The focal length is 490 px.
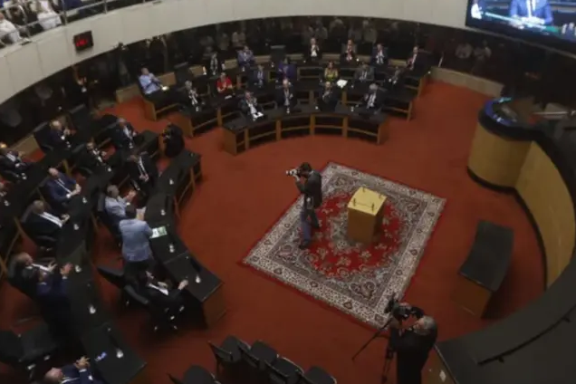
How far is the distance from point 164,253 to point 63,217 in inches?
79.6

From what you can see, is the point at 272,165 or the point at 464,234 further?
the point at 272,165

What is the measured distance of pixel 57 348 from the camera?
20.4 feet

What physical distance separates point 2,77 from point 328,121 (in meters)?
6.93

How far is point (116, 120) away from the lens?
10446mm

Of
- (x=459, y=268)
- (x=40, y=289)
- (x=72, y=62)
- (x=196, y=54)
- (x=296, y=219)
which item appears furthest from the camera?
(x=196, y=54)

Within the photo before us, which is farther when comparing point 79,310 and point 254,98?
point 254,98

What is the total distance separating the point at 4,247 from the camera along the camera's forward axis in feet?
25.4

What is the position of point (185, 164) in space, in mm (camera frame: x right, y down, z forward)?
(-2010, -550, 9384)

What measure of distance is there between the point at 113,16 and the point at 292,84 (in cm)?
467

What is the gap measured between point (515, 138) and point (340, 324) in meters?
4.71

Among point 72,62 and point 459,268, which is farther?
point 72,62

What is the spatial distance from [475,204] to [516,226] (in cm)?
82

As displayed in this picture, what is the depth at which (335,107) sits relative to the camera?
443 inches

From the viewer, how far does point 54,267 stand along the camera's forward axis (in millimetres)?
6549

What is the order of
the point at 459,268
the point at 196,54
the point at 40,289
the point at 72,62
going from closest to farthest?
the point at 40,289, the point at 459,268, the point at 72,62, the point at 196,54

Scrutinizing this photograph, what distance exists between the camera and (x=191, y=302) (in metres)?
6.87

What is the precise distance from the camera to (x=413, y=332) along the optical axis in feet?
18.1

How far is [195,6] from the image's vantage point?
12.5 meters

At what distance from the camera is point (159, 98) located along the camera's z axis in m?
11.9

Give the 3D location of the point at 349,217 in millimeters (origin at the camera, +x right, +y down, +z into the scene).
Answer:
(1029, 421, 8371)

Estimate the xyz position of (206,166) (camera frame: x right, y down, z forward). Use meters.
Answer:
(-1.79, -0.58, 10.60)

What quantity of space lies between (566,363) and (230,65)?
38.4 feet
